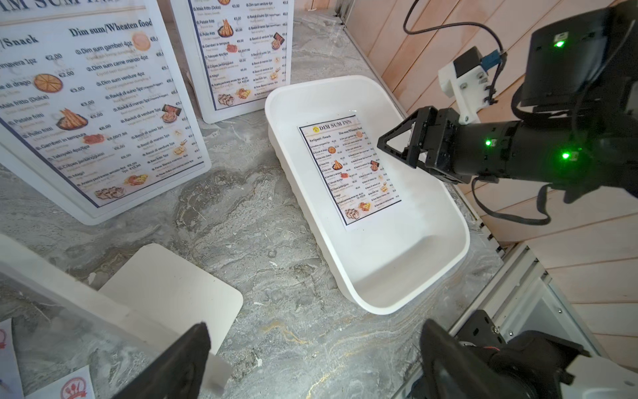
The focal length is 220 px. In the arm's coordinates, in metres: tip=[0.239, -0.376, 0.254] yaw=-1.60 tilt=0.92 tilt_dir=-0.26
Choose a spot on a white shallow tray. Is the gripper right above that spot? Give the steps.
White shallow tray: at (386, 259)
Spot straight below the gripper: (263, 316)
Offset right in the picture: about 0.201 m
Offset up in the picture: about 0.080 m
Picture right, in the arm's axes = (cos(yaw), sin(yaw)) = (cos(-1.60), sin(-1.60)) = (-0.029, -1.000)
Picture up, in the arm's axes = (-sin(yaw), cos(yaw)) = (1.000, -0.029)
Move = offset right * picture right + offset up * picture up = 0.201 * (-0.029, -1.000) + 0.080 * (1.000, -0.029) = (0.074, -0.203) m
New position = tip + move = (0.239, -0.376) + (0.074, -0.203) = (0.313, -0.579) m
Distance to move = sqrt(0.074^2 + (-0.203)^2) = 0.216 m
Lined up (within 0.02 m)? 0.216 >= 0.02, so no
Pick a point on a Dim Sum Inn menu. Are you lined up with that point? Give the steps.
Dim Sum Inn menu: at (94, 111)
Spot straight below the gripper: (263, 316)
Offset right in the picture: about -0.181 m
Offset up in the picture: about 0.168 m
Picture right, in the arm's axes = (cos(yaw), sin(yaw)) = (cos(-1.60), sin(-1.60)) = (-0.029, -1.000)
Picture up, in the arm's axes = (-sin(yaw), cos(yaw)) = (1.000, -0.029)
Move = offset right * picture right + offset up * picture up = -0.181 * (-0.029, -1.000) + 0.168 * (1.000, -0.029) = (0.173, 0.176) m
New position = tip + move = (0.239, -0.376) + (0.173, 0.176) = (0.412, -0.200) m
Distance to move = sqrt(0.173^2 + 0.176^2) = 0.247 m
Lined up (within 0.02 m)? 0.247 >= 0.02, so no
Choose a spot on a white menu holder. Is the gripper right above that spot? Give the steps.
White menu holder: at (238, 65)
Spot straight below the gripper: (263, 316)
Offset right in the picture: about -0.071 m
Offset up in the picture: about 0.319 m
Picture right, in the arm's axes = (cos(yaw), sin(yaw)) = (cos(-1.60), sin(-1.60)) = (-0.029, -1.000)
Picture up, in the arm's axes = (-sin(yaw), cos(yaw)) = (1.000, -0.029)
Move = offset right * picture right + offset up * picture up = -0.071 * (-0.029, -1.000) + 0.319 * (1.000, -0.029) = (0.321, 0.062) m
New position = tip + move = (0.239, -0.376) + (0.321, 0.062) = (0.560, -0.314) m
Distance to move = sqrt(0.321^2 + 0.062^2) = 0.327 m
Lined up (within 0.02 m)? 0.327 >= 0.02, so no
